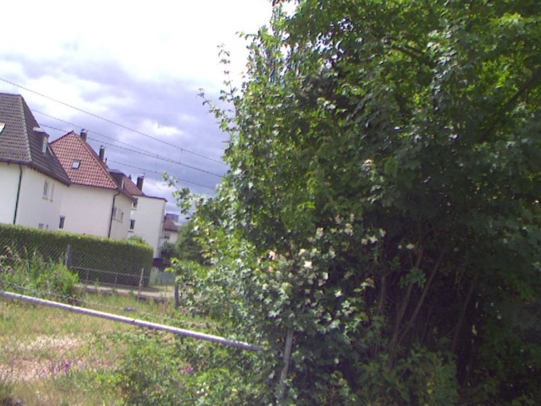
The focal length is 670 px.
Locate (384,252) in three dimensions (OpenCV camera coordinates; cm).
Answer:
(75, 33, 472)

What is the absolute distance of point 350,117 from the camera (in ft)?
17.6

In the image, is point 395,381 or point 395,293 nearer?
point 395,381

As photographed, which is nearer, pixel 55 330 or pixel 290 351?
pixel 290 351

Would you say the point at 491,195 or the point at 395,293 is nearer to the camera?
the point at 491,195

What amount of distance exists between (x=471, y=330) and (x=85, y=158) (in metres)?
52.5

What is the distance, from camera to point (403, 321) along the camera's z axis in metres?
4.98

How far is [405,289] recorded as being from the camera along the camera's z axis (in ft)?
15.9

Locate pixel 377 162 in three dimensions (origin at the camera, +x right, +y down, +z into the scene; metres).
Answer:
(0.67, -0.24, 4.53)

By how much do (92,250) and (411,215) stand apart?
2959 cm

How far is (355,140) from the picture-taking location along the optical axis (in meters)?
4.73

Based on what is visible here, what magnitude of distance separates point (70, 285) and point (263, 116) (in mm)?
10532

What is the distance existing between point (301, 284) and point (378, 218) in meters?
0.81

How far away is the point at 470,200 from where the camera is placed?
470 cm

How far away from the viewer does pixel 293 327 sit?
14.5 ft

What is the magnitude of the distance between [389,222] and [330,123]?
861mm

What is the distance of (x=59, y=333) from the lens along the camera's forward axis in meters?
10.3

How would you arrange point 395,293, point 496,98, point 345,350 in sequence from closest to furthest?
1. point 496,98
2. point 345,350
3. point 395,293

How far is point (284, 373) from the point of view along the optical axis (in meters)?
4.52

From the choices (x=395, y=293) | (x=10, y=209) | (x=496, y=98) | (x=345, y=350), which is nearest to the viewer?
(x=496, y=98)

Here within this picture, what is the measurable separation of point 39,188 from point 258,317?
131 feet

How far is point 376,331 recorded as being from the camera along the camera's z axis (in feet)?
16.0

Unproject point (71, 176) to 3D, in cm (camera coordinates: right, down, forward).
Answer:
(-1638, -219, 5375)
